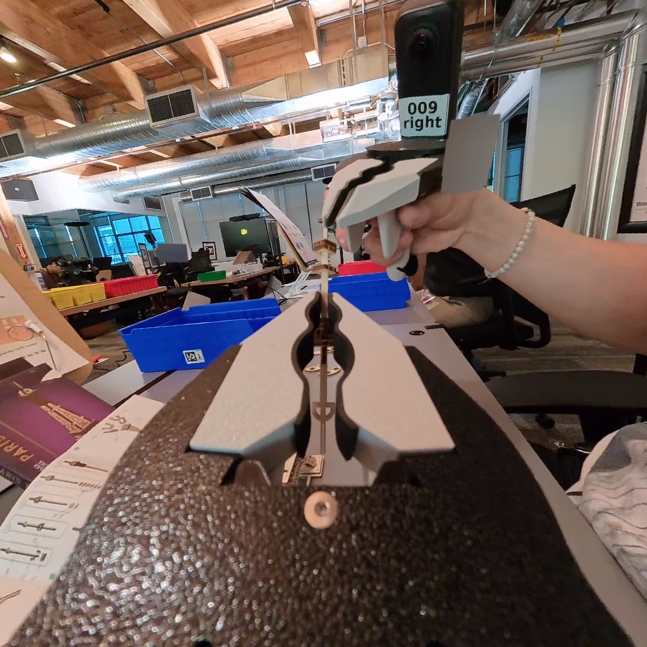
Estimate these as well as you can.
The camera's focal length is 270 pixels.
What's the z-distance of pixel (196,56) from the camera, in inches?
about 115.8 in
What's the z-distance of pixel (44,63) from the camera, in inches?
about 127.8 in
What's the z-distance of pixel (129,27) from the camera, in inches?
about 114.6 in
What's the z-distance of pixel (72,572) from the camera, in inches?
about 1.8 in
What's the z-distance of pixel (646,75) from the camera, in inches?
about 20.9 in
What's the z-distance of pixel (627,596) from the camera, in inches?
about 6.3 in
